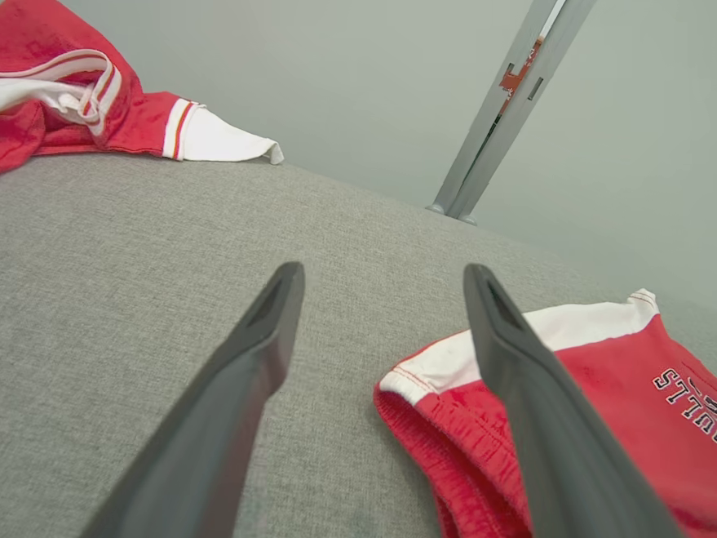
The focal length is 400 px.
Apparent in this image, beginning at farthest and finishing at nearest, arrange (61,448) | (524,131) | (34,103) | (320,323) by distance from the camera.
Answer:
(524,131)
(34,103)
(320,323)
(61,448)

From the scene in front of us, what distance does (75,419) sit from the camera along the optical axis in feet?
0.542

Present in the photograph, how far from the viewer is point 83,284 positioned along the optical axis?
21.2 cm

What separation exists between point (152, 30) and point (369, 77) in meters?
0.338

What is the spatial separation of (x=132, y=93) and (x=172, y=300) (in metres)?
0.226

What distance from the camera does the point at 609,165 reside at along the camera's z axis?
2.150 ft

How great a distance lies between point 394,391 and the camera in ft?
0.626

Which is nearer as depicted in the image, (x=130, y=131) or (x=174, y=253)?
(x=174, y=253)

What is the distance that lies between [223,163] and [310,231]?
0.117m

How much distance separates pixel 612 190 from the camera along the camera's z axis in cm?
68.2

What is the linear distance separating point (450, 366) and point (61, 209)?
9.98 inches

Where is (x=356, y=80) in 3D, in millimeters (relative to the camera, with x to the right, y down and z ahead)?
(-3, -296, 608)

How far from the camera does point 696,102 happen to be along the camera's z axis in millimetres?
580

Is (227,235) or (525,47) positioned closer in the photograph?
(227,235)

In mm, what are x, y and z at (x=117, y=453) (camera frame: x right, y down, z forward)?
(-96, 74, 161)

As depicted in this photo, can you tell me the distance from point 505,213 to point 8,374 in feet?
2.354

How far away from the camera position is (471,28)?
1.809ft

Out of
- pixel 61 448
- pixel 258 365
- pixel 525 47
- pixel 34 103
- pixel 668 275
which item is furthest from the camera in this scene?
pixel 668 275

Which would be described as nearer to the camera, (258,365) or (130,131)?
(258,365)

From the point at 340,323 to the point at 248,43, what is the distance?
1.749 ft

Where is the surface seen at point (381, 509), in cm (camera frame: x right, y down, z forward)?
(1.0, 10.5, 17.5)

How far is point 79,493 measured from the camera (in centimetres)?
14.8

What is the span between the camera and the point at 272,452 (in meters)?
0.179
